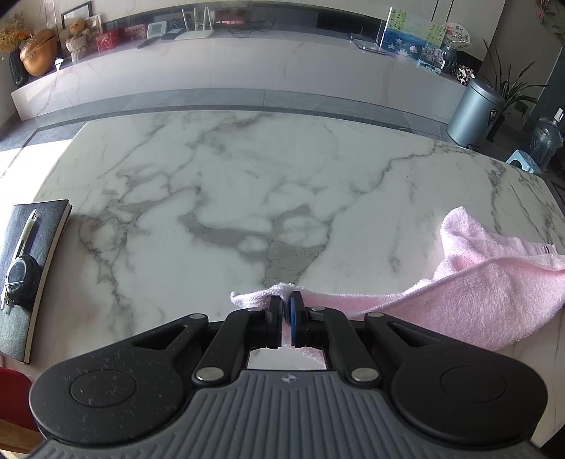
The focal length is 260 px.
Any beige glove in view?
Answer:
Nope.
